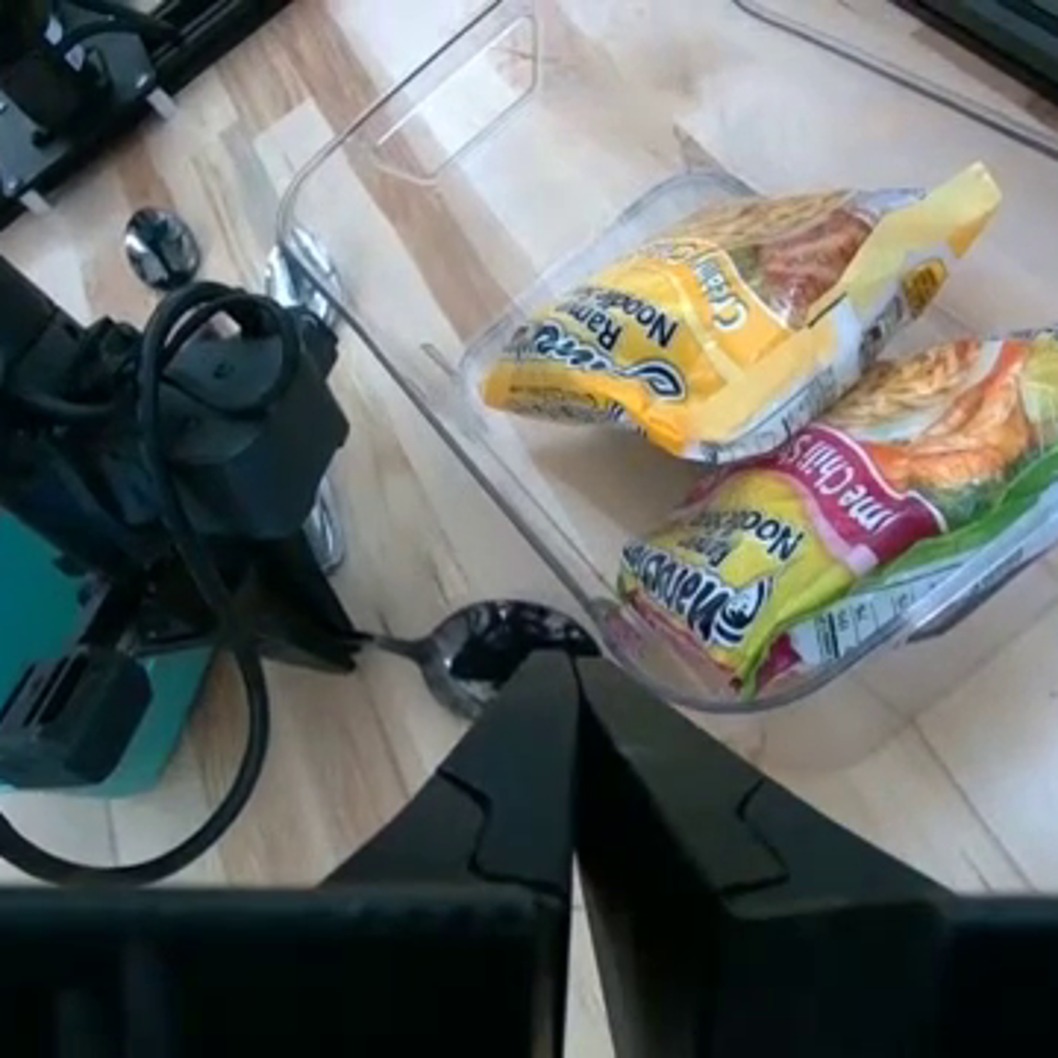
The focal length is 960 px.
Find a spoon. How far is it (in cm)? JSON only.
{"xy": [163, 245], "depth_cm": 52.2}
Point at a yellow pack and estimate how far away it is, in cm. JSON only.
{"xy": [724, 333], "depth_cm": 25.5}
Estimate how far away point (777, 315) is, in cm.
24.9
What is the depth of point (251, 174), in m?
0.542
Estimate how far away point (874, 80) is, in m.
0.379
